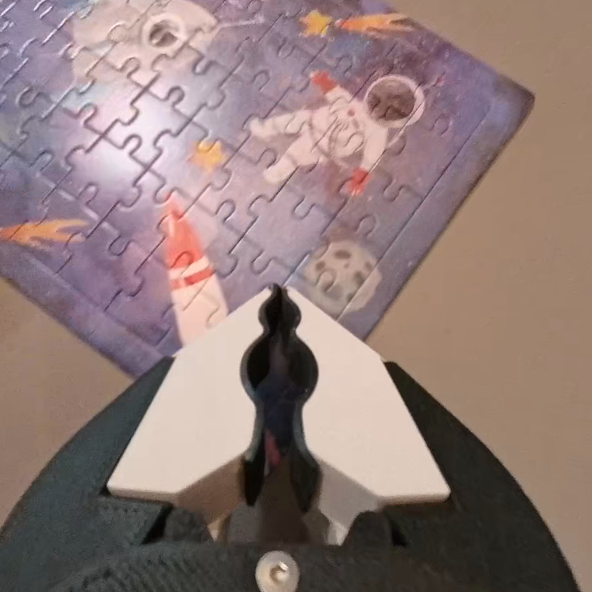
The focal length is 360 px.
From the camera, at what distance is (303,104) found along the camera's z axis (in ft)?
0.591

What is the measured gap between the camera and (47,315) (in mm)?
151

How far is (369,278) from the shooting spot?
16.2cm

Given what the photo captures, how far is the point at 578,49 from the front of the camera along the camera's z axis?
0.194 meters

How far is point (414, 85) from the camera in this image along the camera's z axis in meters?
0.185

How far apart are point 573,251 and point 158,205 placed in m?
0.186

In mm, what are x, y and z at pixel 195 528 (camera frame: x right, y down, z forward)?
(-16, 37, 55)

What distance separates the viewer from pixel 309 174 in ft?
0.564

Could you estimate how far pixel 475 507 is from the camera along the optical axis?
0.061 metres

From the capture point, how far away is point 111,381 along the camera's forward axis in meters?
0.146

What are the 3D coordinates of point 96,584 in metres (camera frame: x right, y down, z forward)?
(-0.027, 0.039, 0.044)

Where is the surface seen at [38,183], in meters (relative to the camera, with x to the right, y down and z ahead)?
(-0.118, -0.050, 0.164)

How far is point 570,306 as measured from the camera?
16.3 centimetres
